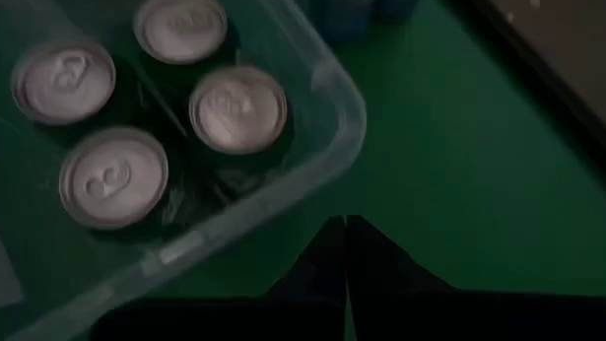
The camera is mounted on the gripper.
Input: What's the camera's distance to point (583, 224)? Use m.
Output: About 0.308 m.
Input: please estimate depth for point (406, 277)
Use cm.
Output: About 6.3 cm.
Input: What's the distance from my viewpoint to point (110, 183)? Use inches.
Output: About 6.6 in.
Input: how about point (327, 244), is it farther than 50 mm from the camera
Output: Yes.
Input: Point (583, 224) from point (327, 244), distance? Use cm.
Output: About 35.3 cm.
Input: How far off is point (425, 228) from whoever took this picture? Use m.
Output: About 0.297 m.
